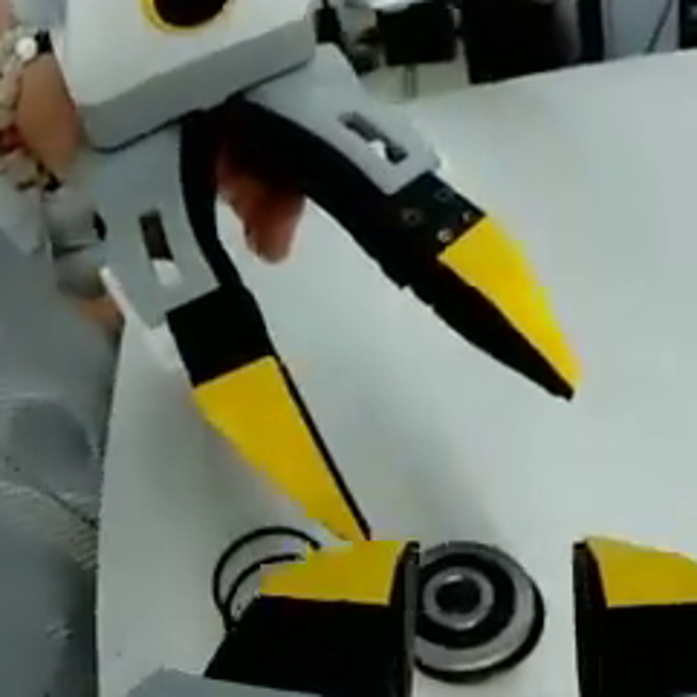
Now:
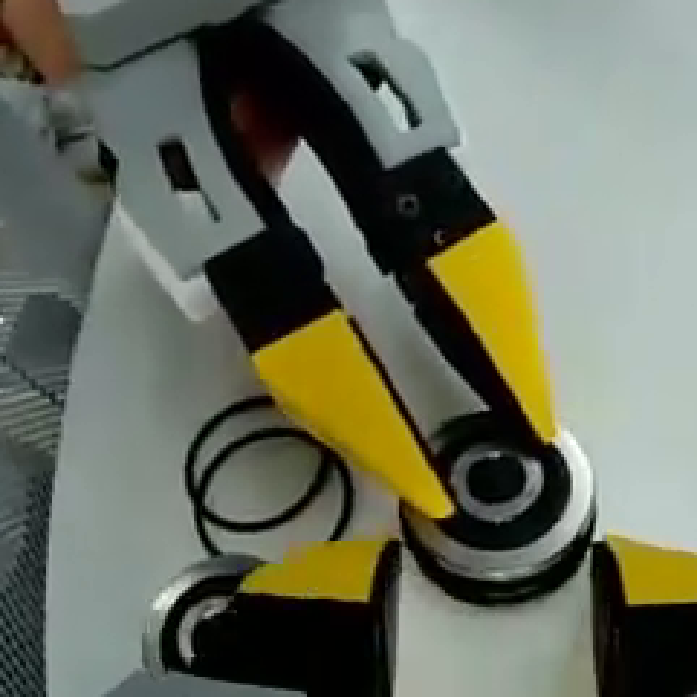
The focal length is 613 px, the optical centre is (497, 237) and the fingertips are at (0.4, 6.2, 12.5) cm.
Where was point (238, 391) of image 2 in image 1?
[255, 522]
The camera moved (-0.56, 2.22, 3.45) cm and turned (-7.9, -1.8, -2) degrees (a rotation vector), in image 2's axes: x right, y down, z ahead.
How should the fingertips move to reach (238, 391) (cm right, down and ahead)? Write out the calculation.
Match in image 1: (255, 522)
Lens distortion: too large to triangulate
Depth ≈ 17.1 cm
Right of the camera ≈ -7.9 cm
Down from the camera ≈ 4.7 cm
Offset = (right, down, depth) - fingertips = (-7.9, 4.7, 17.1) - (0.4, 6.2, 12.5) = (-8.3, -1.5, 4.6) cm
Between the fingers? no
